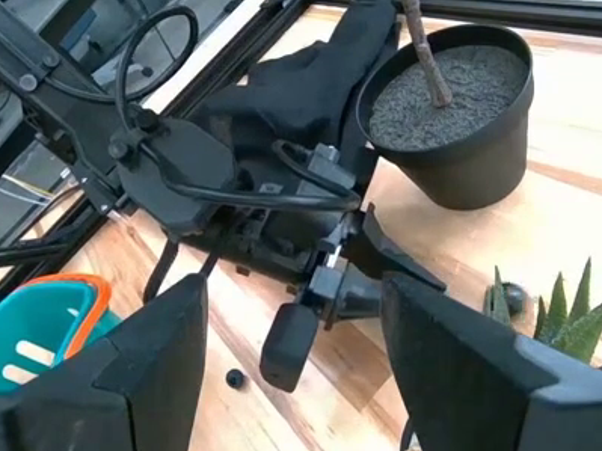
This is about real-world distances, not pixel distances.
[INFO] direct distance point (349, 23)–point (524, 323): 40.1 centimetres
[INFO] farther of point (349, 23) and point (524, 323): Point (349, 23)
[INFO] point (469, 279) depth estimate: 36.9 centimetres
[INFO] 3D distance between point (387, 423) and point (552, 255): 16.0 centimetres
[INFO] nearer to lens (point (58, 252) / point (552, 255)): Point (552, 255)
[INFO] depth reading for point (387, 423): 33.9 centimetres
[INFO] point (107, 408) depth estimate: 5.3 centimetres
